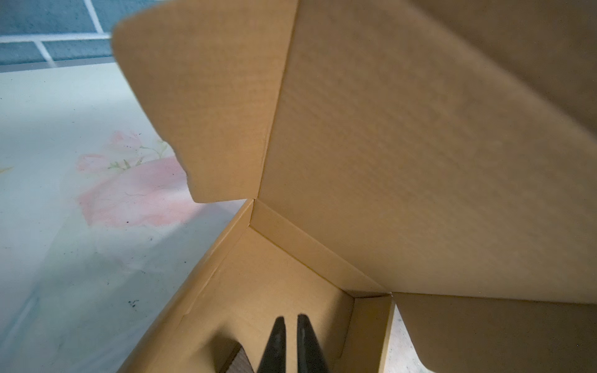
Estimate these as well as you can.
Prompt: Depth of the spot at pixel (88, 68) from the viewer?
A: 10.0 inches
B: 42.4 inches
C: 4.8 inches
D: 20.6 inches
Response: A

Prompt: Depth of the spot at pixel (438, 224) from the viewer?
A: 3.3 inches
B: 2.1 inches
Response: A

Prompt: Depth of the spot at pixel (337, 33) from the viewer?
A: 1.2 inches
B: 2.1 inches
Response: B

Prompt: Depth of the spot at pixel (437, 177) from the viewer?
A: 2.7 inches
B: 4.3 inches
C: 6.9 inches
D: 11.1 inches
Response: A

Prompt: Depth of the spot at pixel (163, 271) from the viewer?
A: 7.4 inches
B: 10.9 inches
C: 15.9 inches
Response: A

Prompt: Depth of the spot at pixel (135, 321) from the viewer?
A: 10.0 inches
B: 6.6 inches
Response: B

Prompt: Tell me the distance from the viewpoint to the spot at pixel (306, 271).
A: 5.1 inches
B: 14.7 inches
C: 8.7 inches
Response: C

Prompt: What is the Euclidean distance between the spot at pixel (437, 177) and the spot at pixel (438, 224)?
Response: 1.0 inches

